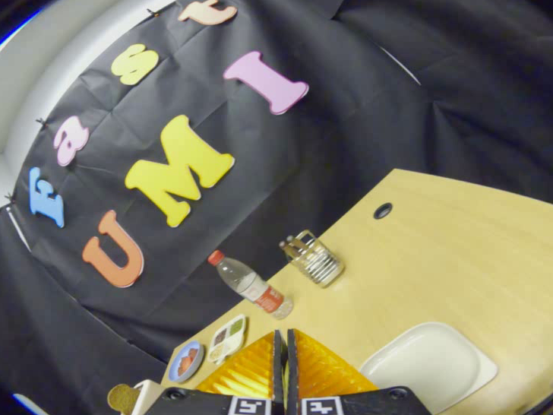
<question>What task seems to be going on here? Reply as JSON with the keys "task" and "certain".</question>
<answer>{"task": "handling items on a table, exact task unclear", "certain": false}</answer>
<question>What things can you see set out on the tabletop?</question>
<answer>bottle, metal holder, white trays, blue dish</answer>
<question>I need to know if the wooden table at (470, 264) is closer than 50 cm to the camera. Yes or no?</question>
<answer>Yes</answer>
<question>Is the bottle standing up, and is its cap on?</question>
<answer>upright, cap on</answer>
